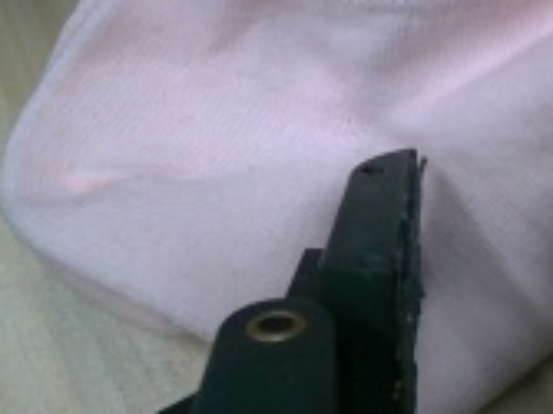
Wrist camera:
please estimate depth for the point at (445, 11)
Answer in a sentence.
Seen from the camera, the point at (445, 11) lies at a depth of 0.095 m.
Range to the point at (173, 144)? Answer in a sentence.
Seen from the camera, the point at (173, 144) lies at a depth of 0.111 m.
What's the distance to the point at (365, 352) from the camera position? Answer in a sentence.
Seen from the camera, the point at (365, 352) lies at a depth of 0.071 m.
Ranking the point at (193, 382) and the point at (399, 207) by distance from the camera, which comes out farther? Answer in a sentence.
Comparing the point at (193, 382) with the point at (399, 207), the object at greater depth is the point at (193, 382).
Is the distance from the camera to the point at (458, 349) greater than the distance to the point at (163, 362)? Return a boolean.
false
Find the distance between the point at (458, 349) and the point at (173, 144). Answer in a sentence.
The 3D distance between the point at (458, 349) and the point at (173, 144) comes to 0.051 m.
